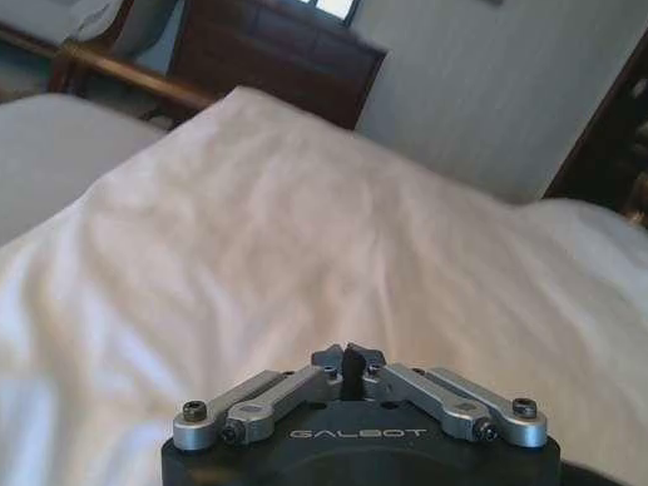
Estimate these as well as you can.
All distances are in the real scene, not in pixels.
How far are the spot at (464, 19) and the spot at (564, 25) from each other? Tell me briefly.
Looks like 0.64 metres.
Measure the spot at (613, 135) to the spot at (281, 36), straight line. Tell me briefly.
Straight line: 2.27 metres.
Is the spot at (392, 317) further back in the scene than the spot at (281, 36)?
Nope
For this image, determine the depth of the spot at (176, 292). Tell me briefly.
Maybe 0.48 metres.
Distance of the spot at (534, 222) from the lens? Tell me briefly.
Roughly 1.56 metres from the viewpoint.
